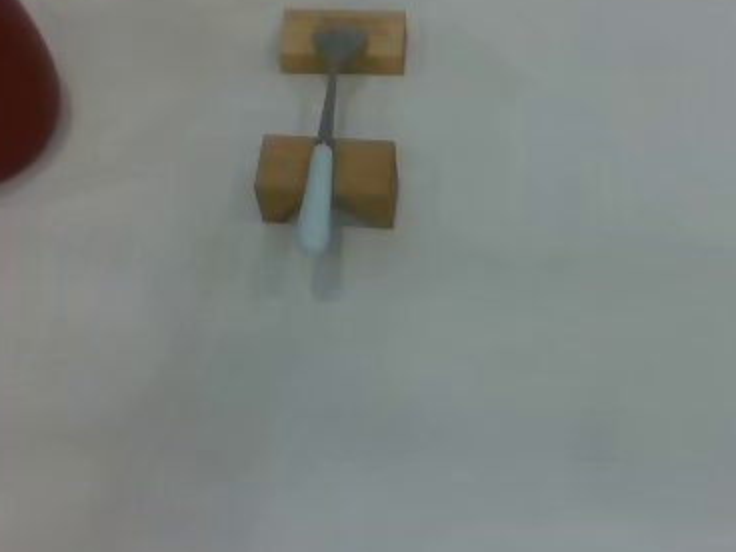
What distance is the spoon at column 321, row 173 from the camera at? around 21.2 inches
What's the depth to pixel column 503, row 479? around 19.2 inches
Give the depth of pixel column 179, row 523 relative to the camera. around 19.2 inches
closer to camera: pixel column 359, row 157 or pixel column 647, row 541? pixel column 647, row 541
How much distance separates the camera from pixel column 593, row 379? around 20.1 inches
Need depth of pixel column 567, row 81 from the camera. around 23.5 inches
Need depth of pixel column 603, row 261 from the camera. around 21.3 inches
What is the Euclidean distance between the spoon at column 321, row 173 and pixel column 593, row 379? around 5.8 inches
